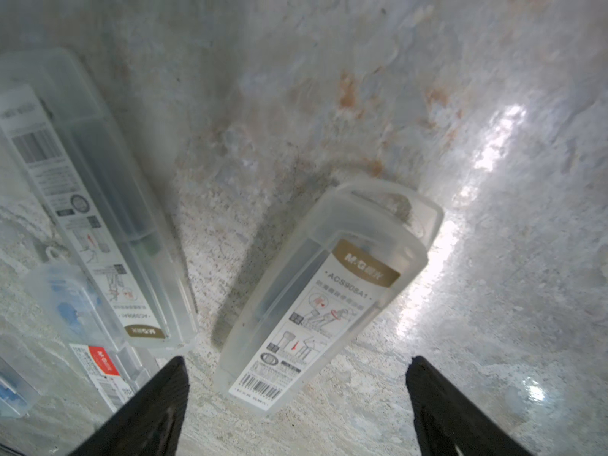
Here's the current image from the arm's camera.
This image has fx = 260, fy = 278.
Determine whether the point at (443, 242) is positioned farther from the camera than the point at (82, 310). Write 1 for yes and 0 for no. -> 0
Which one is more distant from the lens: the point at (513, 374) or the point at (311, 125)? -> point at (513, 374)
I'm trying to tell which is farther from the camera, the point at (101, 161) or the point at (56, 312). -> point at (56, 312)
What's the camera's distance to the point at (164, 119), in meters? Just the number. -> 0.103
